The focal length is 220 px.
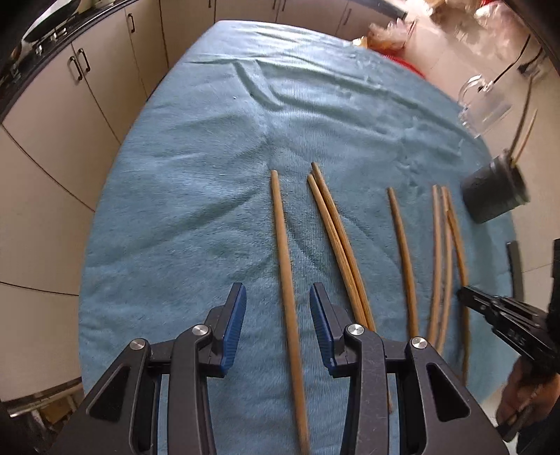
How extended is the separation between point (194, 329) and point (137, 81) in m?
1.37

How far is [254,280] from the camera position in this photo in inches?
5.64

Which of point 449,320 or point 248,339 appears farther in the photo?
point 449,320

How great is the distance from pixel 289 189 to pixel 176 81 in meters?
0.20

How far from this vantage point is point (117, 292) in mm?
119

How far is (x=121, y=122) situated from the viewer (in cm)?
78.8

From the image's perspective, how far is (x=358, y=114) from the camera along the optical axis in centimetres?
21.8

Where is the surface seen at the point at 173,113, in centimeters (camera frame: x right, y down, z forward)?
(-10.4, -12.0, 17.2)

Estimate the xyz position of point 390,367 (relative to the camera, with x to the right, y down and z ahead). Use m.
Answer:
(0.045, 0.053, 0.065)

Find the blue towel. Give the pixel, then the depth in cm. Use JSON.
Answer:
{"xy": [209, 182], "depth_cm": 15.8}

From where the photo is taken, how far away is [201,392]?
49 mm

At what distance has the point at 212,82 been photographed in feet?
0.64

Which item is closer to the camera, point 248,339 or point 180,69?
point 248,339

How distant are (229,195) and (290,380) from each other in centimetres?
14.3

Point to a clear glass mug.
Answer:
(484, 104)

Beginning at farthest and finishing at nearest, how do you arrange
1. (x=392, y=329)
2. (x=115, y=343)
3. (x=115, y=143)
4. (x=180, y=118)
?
(x=115, y=143) → (x=180, y=118) → (x=392, y=329) → (x=115, y=343)

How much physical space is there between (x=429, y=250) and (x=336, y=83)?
0.24 meters

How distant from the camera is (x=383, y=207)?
183mm

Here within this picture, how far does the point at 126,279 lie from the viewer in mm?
123

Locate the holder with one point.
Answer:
(495, 195)
